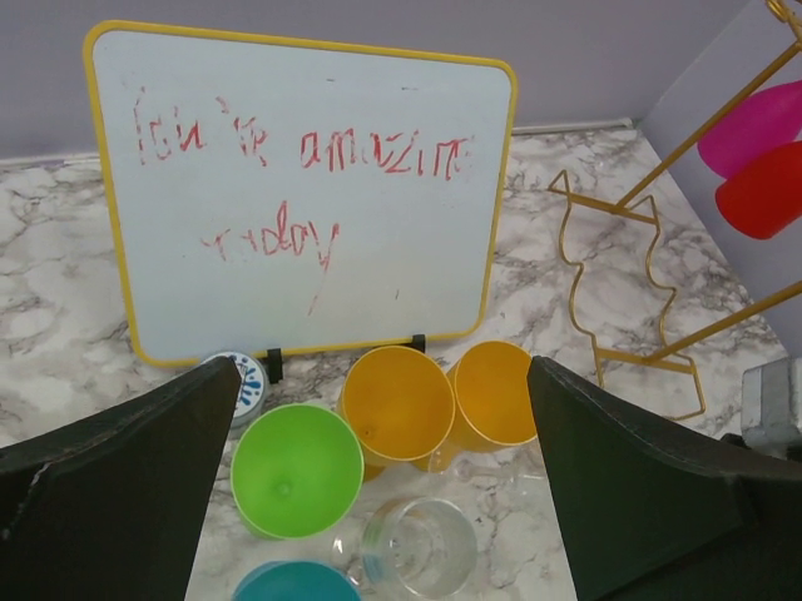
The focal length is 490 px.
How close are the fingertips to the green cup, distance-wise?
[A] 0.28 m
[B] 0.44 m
[A] 0.28 m
